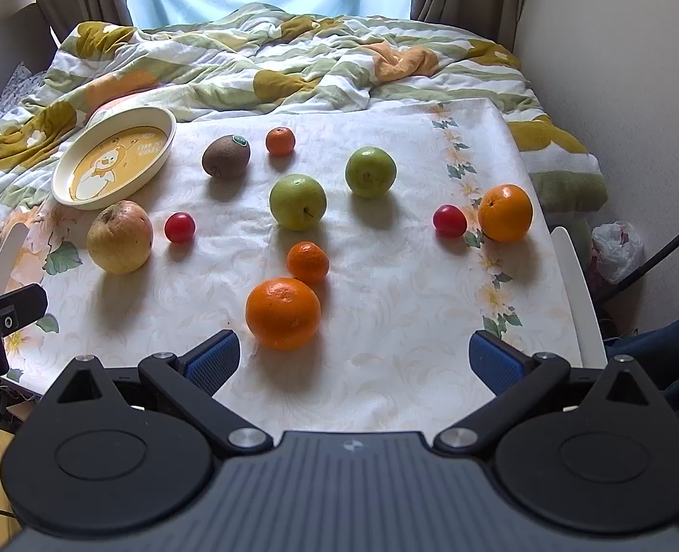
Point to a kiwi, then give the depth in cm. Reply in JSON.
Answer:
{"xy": [225, 155], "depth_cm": 35.8}

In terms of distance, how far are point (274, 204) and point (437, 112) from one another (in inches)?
11.35

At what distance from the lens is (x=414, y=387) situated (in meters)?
0.266

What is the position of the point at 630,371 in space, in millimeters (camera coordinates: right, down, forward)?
(74, 26, 68)

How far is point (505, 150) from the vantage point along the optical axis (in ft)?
1.304

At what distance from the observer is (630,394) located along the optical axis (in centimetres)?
6.5

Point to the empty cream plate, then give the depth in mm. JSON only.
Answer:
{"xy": [65, 174], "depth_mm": 379}

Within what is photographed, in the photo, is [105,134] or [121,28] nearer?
[105,134]

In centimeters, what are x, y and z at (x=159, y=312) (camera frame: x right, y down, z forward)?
(-16.5, 3.6, 29.9)

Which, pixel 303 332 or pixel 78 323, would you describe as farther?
pixel 78 323

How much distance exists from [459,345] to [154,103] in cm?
85.6

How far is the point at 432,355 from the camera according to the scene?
27.9 cm

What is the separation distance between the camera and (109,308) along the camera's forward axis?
30.0 centimetres

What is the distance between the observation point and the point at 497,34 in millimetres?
1136

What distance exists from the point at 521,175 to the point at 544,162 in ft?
0.795

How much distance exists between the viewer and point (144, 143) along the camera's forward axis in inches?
16.47

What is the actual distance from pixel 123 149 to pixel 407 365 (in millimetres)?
454

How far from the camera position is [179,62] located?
82.3 cm

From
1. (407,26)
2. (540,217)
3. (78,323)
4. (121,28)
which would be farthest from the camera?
(407,26)

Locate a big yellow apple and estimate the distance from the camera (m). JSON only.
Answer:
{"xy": [120, 236], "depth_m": 0.279}

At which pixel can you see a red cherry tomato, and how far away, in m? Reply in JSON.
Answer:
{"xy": [179, 227], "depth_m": 0.325}
